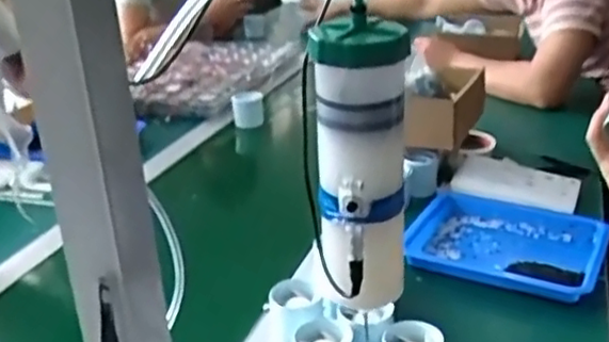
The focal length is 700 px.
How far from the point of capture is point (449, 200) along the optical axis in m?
0.928

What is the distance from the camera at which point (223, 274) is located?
1.295 m

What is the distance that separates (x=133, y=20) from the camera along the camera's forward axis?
6.520 ft

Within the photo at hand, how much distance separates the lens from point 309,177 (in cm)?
46.5

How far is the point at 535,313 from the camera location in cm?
75.2

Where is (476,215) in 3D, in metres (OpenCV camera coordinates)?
(0.224, 0.059, 0.904)

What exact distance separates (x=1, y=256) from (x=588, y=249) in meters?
0.864

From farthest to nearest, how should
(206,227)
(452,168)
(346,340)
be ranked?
(206,227) → (452,168) → (346,340)

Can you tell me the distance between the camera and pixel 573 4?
52.64 inches

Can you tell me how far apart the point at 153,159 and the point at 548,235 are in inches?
29.15

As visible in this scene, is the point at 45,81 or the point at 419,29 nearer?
the point at 45,81

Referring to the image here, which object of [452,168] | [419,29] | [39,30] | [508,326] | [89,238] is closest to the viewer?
[39,30]

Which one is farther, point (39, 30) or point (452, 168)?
point (452, 168)

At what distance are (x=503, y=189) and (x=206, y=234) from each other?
22.70 inches

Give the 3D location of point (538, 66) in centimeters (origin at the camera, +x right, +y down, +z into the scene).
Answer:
(46.8, -20.9, 136.8)

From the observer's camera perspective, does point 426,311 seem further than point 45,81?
Yes

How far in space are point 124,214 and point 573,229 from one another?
61.3 cm

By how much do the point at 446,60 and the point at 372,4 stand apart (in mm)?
626

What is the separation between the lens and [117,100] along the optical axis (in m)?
0.402

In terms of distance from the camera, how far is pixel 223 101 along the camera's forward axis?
1.351 meters

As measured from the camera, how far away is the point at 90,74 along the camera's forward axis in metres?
0.378

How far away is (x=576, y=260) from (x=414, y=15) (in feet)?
4.651

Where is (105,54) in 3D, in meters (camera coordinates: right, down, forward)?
(-0.108, -0.064, 0.391)
